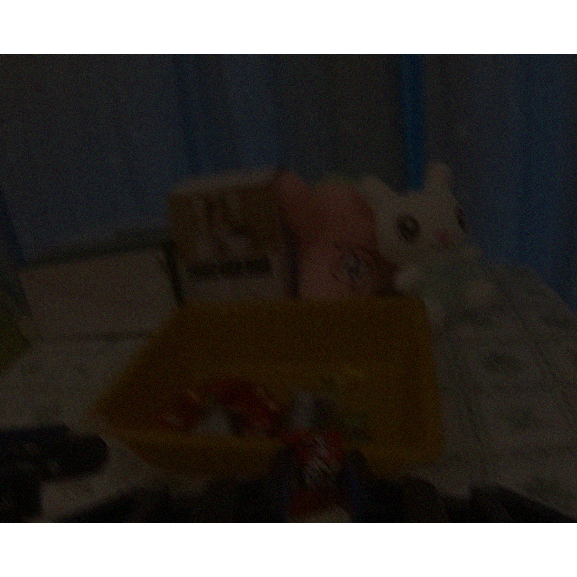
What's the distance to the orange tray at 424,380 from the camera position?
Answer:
Maybe 0.30 m.
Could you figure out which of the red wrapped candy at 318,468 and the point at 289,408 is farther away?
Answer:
The point at 289,408 is further.
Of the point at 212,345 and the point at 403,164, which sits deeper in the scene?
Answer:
The point at 403,164 is further away.
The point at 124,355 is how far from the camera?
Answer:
Its depth is about 0.52 m.
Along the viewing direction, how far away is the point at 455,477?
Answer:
0.28 m, roughly.
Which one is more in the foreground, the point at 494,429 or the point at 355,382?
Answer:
the point at 494,429
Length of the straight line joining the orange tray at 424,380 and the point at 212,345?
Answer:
I'd say 0.25 m.
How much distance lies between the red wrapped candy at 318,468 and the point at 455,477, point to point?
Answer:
Straight line: 0.21 m.
